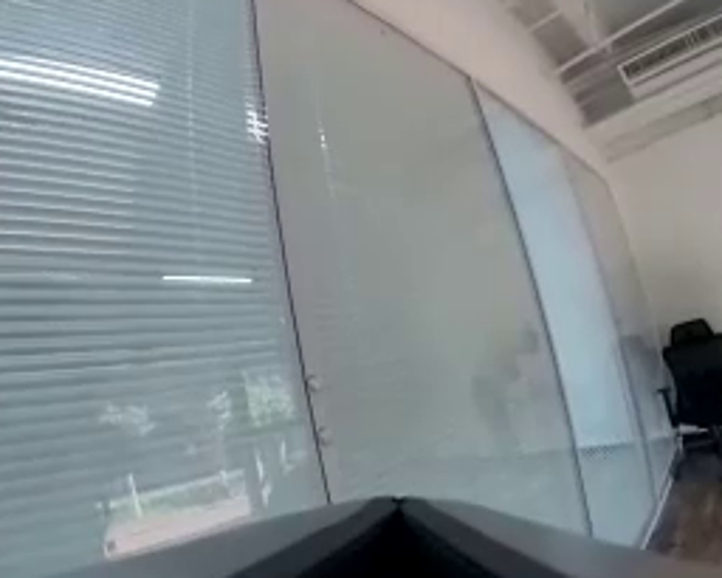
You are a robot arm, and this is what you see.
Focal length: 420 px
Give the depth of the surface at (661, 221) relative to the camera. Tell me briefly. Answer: The range from the camera to the surface at (661, 221) is 2473 millimetres.
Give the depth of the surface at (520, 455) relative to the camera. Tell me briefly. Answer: The range from the camera to the surface at (520, 455) is 966 millimetres.
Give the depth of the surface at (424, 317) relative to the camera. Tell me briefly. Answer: The range from the camera to the surface at (424, 317) is 882 millimetres.
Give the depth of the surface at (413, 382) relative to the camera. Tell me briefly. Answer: The range from the camera to the surface at (413, 382) is 799 millimetres.
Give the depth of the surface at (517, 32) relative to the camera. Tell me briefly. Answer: The range from the camera to the surface at (517, 32) is 2191 millimetres.
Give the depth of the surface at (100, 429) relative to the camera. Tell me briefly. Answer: The range from the camera to the surface at (100, 429) is 443 millimetres.
